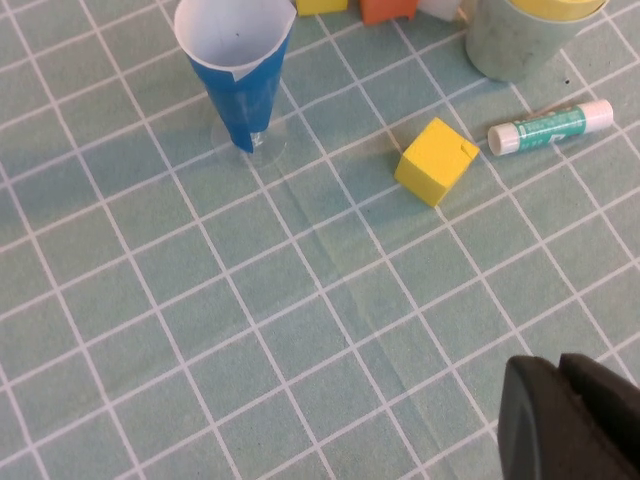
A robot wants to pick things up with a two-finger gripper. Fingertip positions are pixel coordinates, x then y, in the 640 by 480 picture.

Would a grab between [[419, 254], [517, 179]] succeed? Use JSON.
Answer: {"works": false, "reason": "misses"}

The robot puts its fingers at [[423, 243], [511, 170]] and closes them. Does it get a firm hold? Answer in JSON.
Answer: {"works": false, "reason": "slips"}

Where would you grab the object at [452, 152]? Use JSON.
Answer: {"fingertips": [[397, 146], [467, 198]]}

